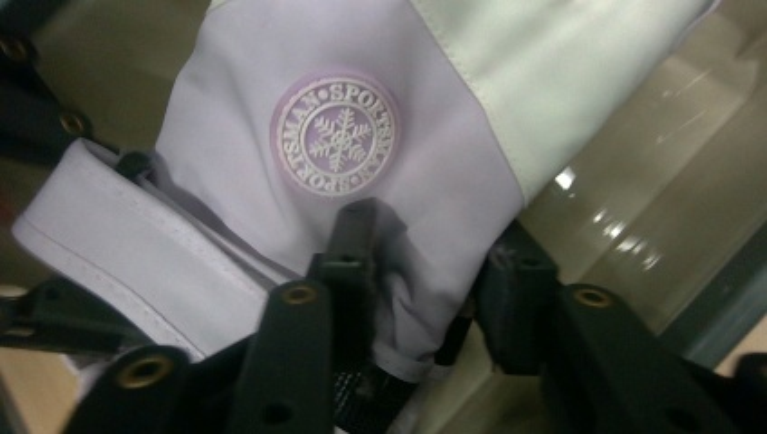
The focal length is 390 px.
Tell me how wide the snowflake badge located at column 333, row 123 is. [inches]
about 1.0 inches
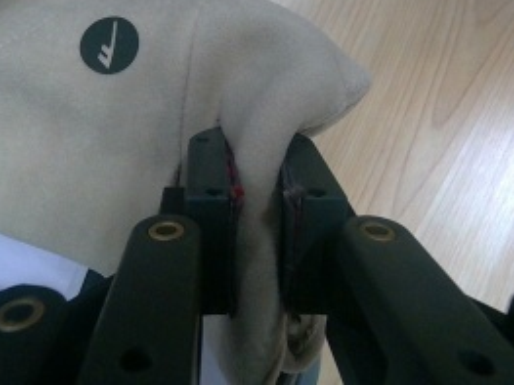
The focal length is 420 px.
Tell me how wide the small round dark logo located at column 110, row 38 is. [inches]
about 0.7 inches
